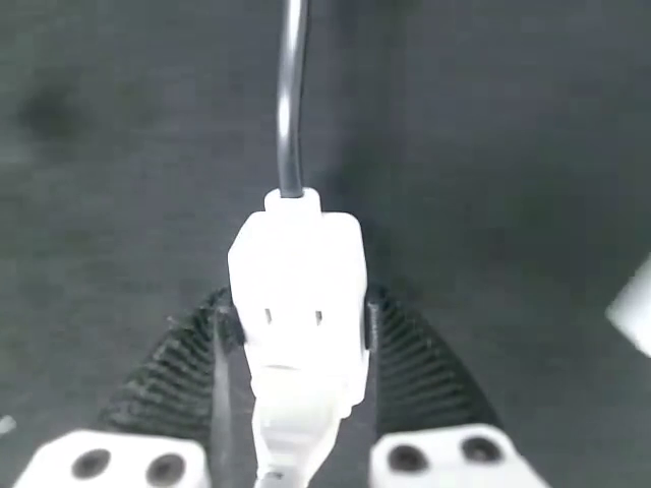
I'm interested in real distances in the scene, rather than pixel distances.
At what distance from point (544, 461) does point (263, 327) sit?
5.47 inches

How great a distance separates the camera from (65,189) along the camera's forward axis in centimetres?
13.5

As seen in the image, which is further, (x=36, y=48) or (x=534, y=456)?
(x=534, y=456)

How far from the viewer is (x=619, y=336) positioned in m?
0.15

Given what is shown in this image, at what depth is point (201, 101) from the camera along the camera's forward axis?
0.394 ft

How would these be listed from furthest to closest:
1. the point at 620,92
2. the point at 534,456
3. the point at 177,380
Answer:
the point at 534,456
the point at 620,92
the point at 177,380

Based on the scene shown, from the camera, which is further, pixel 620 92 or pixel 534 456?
pixel 534 456

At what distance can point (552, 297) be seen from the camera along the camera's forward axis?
0.475ft

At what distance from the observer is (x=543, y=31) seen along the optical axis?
10.7 centimetres

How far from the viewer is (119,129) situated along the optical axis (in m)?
0.12

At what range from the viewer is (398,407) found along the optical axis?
86 millimetres

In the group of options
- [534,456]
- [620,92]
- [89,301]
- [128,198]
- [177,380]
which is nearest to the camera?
[177,380]

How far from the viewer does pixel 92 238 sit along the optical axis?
14.3 centimetres

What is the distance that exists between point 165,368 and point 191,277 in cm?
5.8

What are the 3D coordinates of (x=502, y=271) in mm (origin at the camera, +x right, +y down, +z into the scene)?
(56, 11, 141)

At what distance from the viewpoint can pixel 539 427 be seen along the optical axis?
0.566 ft

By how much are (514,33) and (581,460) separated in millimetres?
162

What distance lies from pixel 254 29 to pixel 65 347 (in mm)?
130

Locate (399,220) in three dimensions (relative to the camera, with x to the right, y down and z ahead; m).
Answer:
(0.023, -0.005, 0.134)

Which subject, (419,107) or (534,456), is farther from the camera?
(534,456)

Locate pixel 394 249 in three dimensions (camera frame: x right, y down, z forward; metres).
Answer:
(0.022, 0.004, 0.139)

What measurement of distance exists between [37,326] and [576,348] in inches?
7.28

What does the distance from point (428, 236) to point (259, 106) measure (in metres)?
0.06
